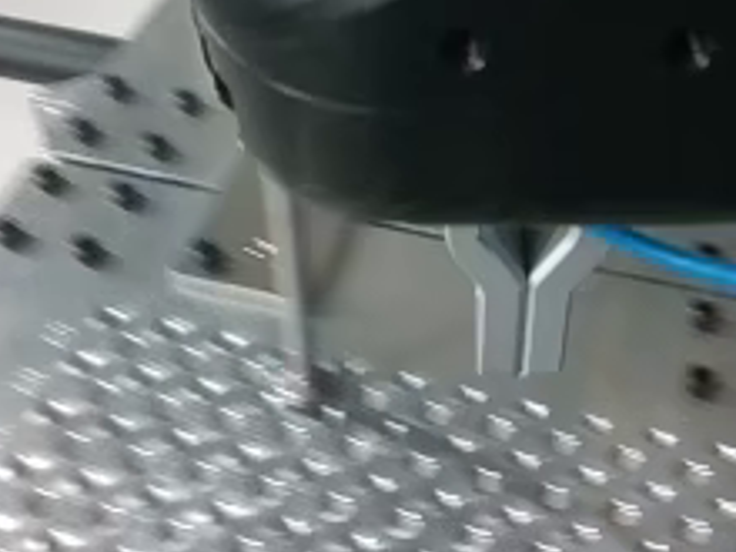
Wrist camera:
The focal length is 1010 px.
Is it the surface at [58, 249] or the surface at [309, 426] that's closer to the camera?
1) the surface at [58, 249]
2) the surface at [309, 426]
2)
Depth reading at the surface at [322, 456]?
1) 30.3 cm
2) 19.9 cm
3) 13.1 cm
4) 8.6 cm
1)
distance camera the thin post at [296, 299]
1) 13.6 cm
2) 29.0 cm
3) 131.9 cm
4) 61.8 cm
2)
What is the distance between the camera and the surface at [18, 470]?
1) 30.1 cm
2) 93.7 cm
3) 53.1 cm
1)
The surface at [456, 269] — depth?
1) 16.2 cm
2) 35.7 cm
2)
